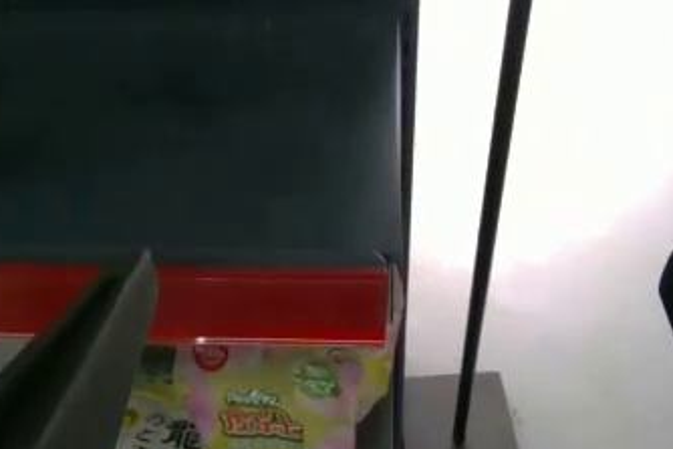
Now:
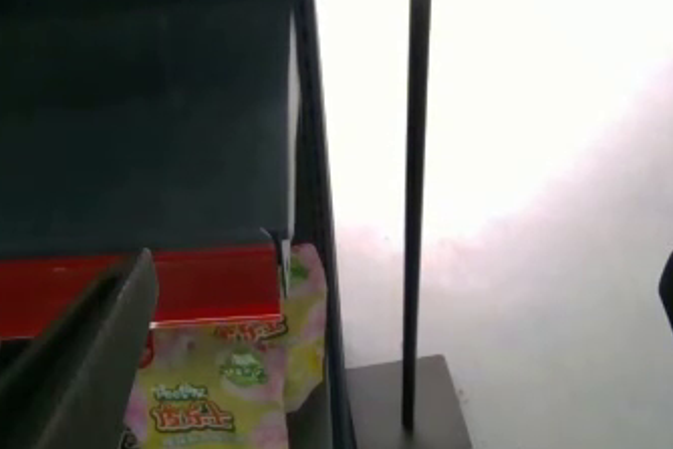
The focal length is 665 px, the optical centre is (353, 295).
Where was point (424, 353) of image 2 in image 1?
[481, 368]
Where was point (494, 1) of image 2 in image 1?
[573, 13]
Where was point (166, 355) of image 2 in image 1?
[240, 360]
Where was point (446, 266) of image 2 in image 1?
[507, 282]
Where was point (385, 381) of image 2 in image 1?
[441, 393]
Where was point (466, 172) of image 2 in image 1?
[533, 186]
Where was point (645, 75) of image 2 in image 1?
out of view
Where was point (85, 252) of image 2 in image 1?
[194, 263]
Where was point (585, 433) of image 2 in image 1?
out of view
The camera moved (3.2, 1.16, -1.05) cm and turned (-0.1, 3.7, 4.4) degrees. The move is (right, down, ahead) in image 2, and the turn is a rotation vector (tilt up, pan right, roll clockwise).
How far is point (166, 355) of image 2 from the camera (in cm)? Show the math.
Match in image 1: (240, 360)
Lens distortion: small
Corrected for the turn = (240, 360) rotated by (0.1, -3.7, -4.4) degrees = (201, 370)
Shift in x = 201 − 166 = 35 px
Pixels from centre = 201 − 353 = -152 px
Depth = (focal length × move right − pixels from centre × move ahead) / shift = (665 × 3.2 − (-152) × (-1.05)) / 35 = (2128 − 159.6) / 35 = 1968.4 / 35 = 56.2 cm
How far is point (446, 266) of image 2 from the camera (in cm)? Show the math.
Match in image 1: (507, 282)
Lens distortion: small
Corrected for the turn = (507, 282) rotated by (0.1, -3.7, -4.4) degrees = (461, 271)
Shift in x = 461 − 446 = 15 px
Pixels from centre = 461 − 353 = 108 px
Depth = (focal length × move right − pixels from centre × move ahead) / shift = (665 × 3.2 − 108 × (-1.05)) / 15 = (2128 − (-113.4)) / 15 = 2241.4 / 15 = 149.4 cm
